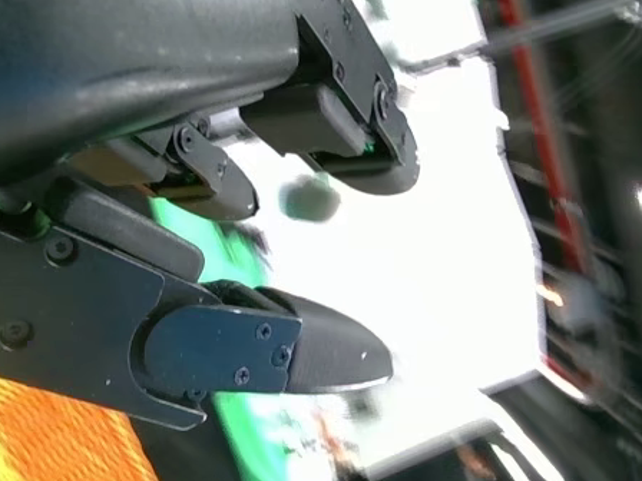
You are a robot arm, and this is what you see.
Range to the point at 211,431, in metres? Around 0.971 m.
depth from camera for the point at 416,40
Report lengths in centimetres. Somewhere near 176.0 cm.
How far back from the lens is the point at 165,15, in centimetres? Roughly 6.9 cm.
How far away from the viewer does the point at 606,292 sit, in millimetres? Around 3945 mm.
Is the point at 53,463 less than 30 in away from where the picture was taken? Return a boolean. True
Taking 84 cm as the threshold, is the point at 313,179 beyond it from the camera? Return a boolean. True
